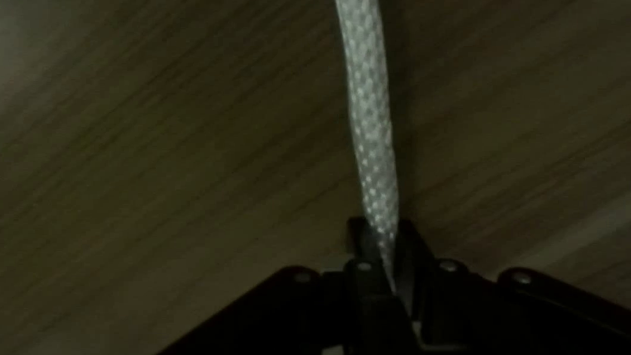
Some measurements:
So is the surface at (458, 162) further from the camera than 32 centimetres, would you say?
no
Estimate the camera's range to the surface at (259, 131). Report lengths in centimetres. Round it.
The surface at (259, 131) lies at roughly 16 centimetres from the camera.
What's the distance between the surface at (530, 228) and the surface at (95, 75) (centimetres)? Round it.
The distance separating the surface at (530, 228) and the surface at (95, 75) is roughly 18 centimetres.
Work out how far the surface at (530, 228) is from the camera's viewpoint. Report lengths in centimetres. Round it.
Along the camera's viewing axis, the surface at (530, 228) is 18 centimetres out.
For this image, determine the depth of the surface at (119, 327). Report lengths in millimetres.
In this image, the depth of the surface at (119, 327) is roughly 188 millimetres.
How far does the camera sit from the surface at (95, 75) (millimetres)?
In camera coordinates, the surface at (95, 75) has a depth of 156 millimetres.
